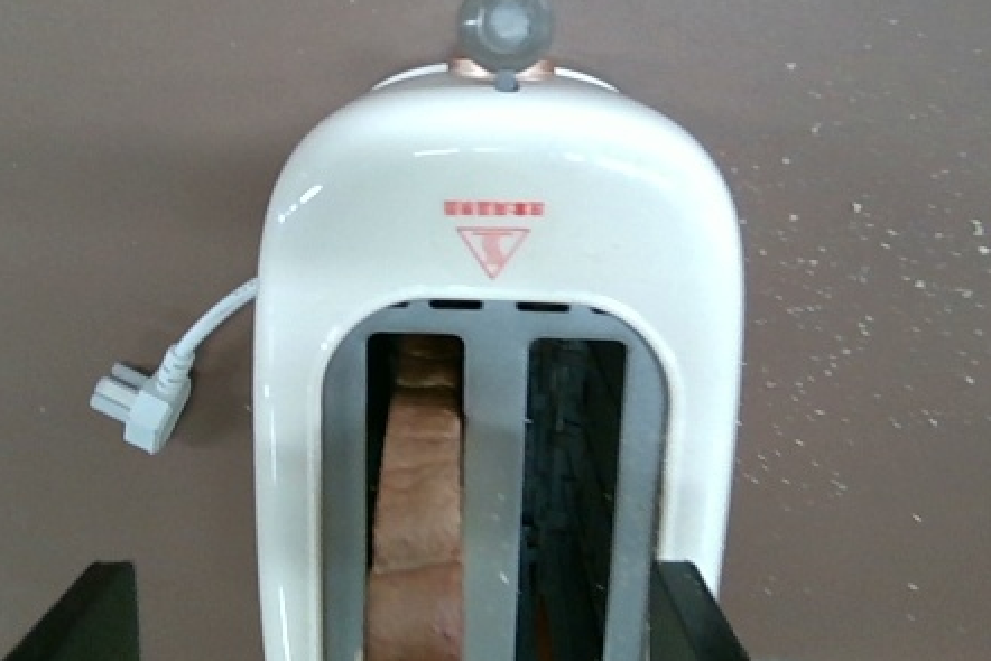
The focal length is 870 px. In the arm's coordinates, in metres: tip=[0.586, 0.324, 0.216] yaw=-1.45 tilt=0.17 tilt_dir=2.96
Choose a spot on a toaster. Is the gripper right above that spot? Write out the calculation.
Toaster: pixel (489, 265)
Going straight down, the gripper lands at: (406, 527)
Offset right in the picture ≈ 0.018 m
Offset up in the picture ≈ 0.045 m
Picture right, in the arm's axes = (cos(yaw), sin(yaw)) = (cos(-1.45), sin(-1.45)) = (0.121, -0.993)
Picture up, in the arm's axes = (-sin(yaw), cos(yaw)) = (0.993, 0.121)
Move = offset right * picture right + offset up * picture up = 0.018 * (0.121, -0.993) + 0.045 * (0.993, 0.121) = (0.047, -0.012) m
New position = tip + move = (0.586, 0.324) + (0.047, -0.012) = (0.633, 0.312) m
Length of the move = sqrt(0.047^2 + (-0.012)^2) = 0.049 m
Lined up (within 0.02 m)? 0.049 >= 0.02, so no
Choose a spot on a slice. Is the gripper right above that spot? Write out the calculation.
Slice: pixel (420, 601)
Going straight down, the gripper lands at: (406, 527)
Offset right in the picture ≈ 0.004 m
Offset up in the picture ≈ -0.008 m
Picture right, in the arm's axes = (cos(yaw), sin(yaw)) = (cos(-1.45), sin(-1.45)) = (0.121, -0.993)
Picture up, in the arm's axes = (-sin(yaw), cos(yaw)) = (0.993, 0.121)
Move = offset right * picture right + offset up * picture up = 0.004 * (0.121, -0.993) + (-0.008) * (0.993, 0.121) = (-0.007, -0.005) m
New position = tip + move = (0.586, 0.324) + (-0.007, -0.005) = (0.579, 0.319) m
Length of the move = sqrt((-0.007)^2 + (-0.005)^2) = 0.009 m
Lined up (within 0.02 m)? 0.009 < 0.02, so yes
